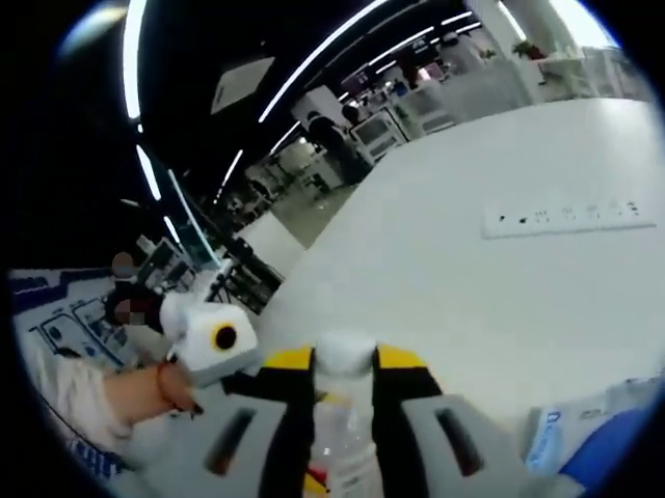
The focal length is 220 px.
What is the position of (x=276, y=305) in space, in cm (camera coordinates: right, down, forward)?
(-15.3, 12.5, 47.9)

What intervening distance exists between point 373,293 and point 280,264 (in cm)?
166.5

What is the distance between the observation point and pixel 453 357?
17.2 centimetres

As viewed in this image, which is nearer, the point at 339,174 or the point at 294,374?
the point at 294,374

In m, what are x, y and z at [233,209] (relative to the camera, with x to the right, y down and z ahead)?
(-2.797, -1.100, 4.994)

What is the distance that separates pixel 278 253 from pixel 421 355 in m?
1.796

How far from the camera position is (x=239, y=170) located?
4.881 metres

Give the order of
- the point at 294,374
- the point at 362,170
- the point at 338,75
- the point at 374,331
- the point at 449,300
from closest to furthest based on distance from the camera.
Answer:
the point at 294,374 < the point at 449,300 < the point at 374,331 < the point at 362,170 < the point at 338,75

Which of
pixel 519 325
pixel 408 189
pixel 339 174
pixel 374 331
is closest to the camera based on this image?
pixel 519 325

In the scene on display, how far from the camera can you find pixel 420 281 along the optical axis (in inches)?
10.80

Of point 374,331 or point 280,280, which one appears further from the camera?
point 280,280

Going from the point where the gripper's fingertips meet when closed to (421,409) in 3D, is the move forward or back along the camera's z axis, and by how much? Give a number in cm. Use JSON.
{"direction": "back", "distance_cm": 7.4}

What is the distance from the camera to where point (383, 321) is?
266 mm

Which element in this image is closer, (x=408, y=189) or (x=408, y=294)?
(x=408, y=294)

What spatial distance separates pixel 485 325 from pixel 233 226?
18.946 feet

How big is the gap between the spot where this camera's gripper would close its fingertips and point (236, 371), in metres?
0.125

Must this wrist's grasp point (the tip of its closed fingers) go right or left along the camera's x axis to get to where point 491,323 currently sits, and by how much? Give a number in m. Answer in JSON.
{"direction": "right", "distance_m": 0.136}

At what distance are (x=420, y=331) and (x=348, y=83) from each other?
3.643 m

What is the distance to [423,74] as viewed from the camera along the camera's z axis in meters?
1.894

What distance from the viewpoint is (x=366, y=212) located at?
1.786 feet

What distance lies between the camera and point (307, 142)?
502.1 centimetres

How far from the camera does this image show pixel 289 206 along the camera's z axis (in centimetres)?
491.6

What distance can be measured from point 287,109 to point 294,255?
493.3cm

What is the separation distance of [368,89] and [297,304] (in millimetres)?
3457

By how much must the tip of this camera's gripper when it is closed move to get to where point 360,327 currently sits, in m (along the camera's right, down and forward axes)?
(0.012, 0.047, 0.155)

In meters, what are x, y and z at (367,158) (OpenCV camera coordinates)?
(0.313, -1.186, 2.556)

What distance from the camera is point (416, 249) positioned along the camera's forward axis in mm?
325
